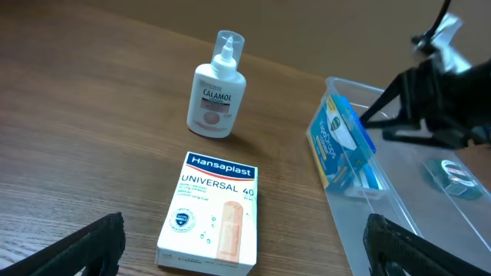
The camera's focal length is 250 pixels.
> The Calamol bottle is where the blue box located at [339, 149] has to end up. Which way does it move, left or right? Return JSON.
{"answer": "left"}
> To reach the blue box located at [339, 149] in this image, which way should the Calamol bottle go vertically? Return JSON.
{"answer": "down"}
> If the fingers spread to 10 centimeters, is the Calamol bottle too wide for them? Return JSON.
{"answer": false}
